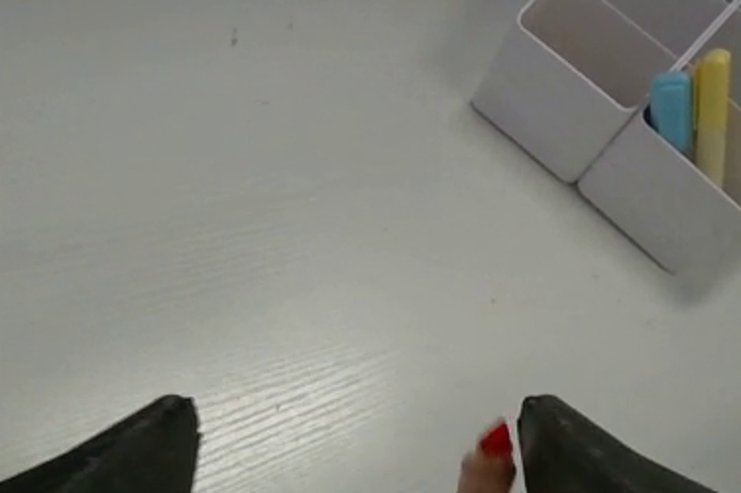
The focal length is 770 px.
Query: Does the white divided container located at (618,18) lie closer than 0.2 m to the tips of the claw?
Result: No
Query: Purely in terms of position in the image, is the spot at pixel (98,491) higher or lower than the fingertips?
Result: Lower
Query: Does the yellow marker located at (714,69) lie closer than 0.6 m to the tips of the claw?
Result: Yes
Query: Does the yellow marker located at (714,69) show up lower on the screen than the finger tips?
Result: No
